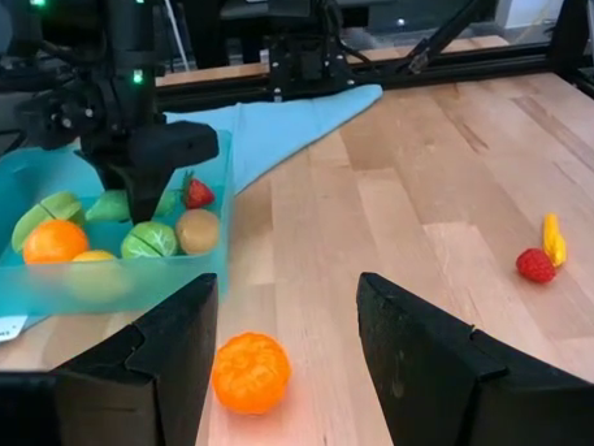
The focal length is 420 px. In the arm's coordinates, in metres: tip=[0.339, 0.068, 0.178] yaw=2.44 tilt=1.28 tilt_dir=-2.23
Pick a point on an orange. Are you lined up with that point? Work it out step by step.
Orange: pixel (250, 371)
Spot straight below the gripper: below the image
Error right in the image ≈ -0.031 m
Error up in the image ≈ 0.073 m
Image right, in the arm's axes = (cos(yaw), sin(yaw)) = (cos(2.44), sin(2.44)) = (-0.764, 0.645)
Image up, in the arm's axes = (-sin(yaw), cos(yaw)) = (-0.645, -0.764)
Move = error right * image right + error up * image up = -0.031 * (-0.764, 0.645) + 0.073 * (-0.645, -0.764) = (-0.023, -0.076) m
Target = tip + move = (0.339, 0.068) + (-0.023, -0.076) = (0.316, -0.008) m
Length of the move = sqrt((-0.023)^2 + (-0.076)^2) = 0.079 m
Lined up (within 0.02 m)? 0.079 >= 0.02, so no
